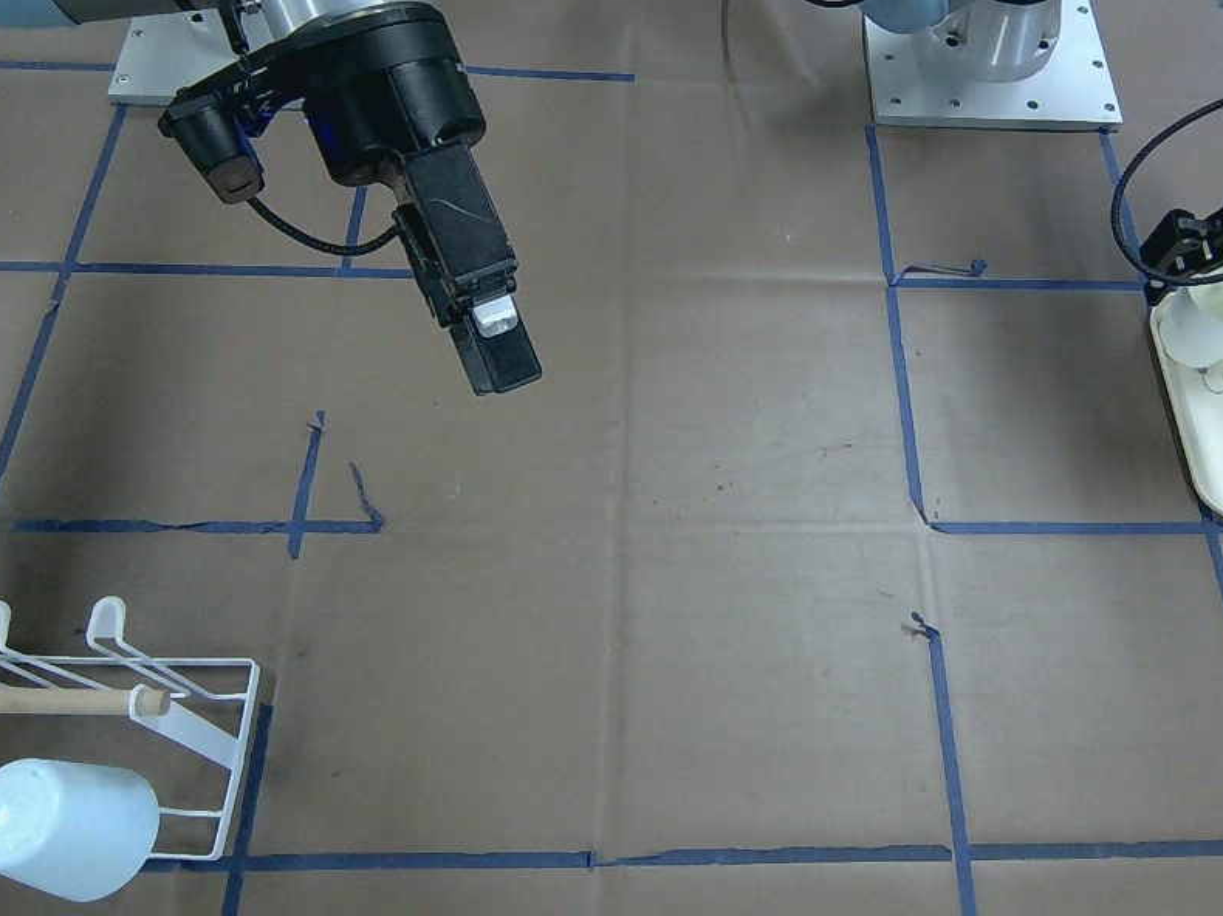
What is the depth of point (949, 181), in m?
1.045
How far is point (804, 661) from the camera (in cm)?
80.7
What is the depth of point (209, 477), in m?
0.861
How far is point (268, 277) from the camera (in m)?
0.952
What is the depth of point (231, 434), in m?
0.876
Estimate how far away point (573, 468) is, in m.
0.875
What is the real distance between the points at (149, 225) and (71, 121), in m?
0.157
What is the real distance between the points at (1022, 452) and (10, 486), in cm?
81.2
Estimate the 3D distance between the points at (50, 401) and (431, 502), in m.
0.331
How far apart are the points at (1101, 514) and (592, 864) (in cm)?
47.7
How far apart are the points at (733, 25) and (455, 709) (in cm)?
72.7
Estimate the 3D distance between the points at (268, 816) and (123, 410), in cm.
35.7
